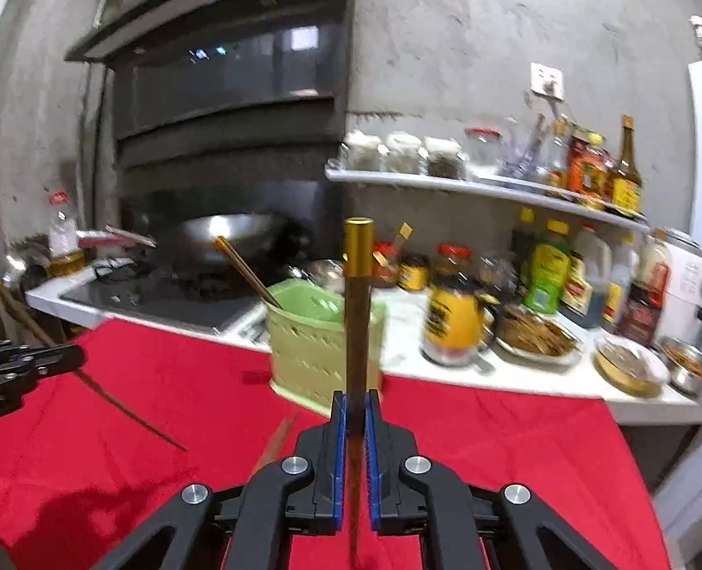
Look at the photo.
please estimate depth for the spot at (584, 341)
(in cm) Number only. 59.0
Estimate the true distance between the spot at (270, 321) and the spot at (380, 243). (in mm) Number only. 506
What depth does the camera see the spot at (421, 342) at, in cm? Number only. 52.7
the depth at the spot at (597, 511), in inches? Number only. 8.1
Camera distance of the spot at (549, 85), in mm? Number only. 602
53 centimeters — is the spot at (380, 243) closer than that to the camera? no
